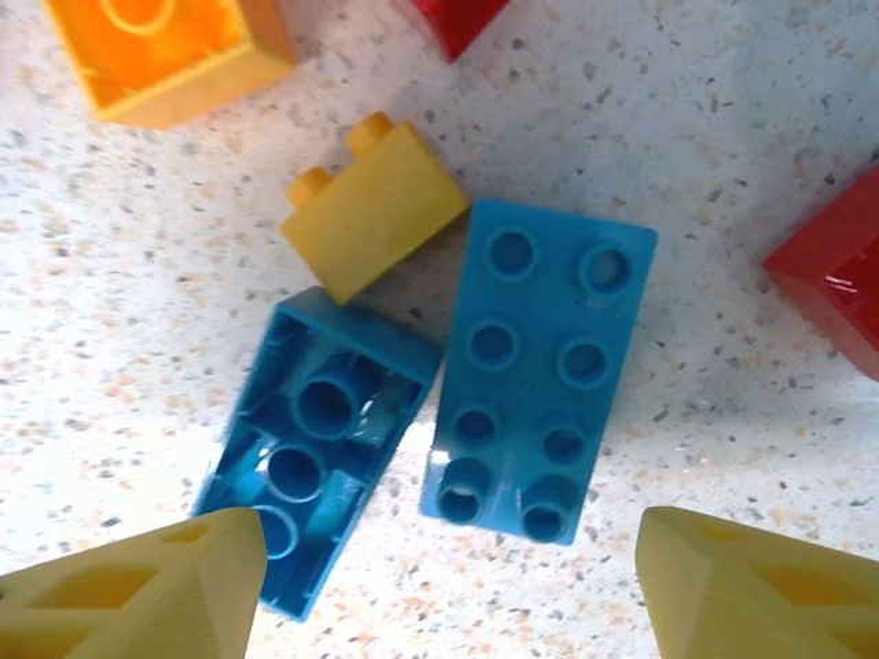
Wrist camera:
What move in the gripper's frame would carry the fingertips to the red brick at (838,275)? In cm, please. right: 6.5, up: 4.2 and forward: 1.6
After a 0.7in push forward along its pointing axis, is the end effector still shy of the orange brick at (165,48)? yep
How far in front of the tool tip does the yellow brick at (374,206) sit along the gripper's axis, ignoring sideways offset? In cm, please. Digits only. 3.0
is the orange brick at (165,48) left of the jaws yep
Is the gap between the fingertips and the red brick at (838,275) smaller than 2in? nope
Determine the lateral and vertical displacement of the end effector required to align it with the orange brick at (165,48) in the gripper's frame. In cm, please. left: 5.1 and up: 7.6
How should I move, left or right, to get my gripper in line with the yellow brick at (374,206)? left
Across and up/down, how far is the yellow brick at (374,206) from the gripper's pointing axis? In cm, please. left: 1.4 and up: 5.0
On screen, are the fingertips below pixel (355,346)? yep
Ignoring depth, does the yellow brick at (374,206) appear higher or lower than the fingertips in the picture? higher
